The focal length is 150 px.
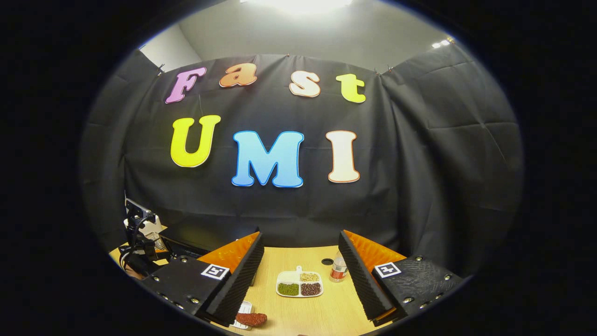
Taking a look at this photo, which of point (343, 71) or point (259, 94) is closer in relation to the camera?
point (259, 94)

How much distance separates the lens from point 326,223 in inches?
26.61

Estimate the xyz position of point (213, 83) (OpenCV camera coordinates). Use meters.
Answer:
(-0.517, -0.597, 0.630)

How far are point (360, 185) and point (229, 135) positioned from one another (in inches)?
28.33

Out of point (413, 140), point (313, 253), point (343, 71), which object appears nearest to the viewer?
point (313, 253)

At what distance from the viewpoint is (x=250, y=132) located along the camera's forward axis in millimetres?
674

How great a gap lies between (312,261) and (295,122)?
28.73 inches

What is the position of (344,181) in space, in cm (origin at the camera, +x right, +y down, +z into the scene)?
(21.8, 5.5, 71.4)

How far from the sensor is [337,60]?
0.849 meters

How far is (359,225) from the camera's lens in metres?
0.697

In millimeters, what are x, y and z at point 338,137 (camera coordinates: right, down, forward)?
(197, -200, 737)

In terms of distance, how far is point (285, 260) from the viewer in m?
0.519

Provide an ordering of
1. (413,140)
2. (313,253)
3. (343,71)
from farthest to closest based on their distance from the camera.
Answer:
(343,71) → (413,140) → (313,253)

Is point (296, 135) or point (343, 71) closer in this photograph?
point (296, 135)

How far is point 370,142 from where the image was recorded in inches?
30.25

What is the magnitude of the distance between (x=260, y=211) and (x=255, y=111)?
0.559 m

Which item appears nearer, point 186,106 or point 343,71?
point 186,106

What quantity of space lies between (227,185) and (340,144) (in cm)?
60.3

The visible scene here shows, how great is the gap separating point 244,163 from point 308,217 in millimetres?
418

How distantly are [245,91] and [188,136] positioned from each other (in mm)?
412

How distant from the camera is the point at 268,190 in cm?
66.4

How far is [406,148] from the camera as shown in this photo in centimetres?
71.0

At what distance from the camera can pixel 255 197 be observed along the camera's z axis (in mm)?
653
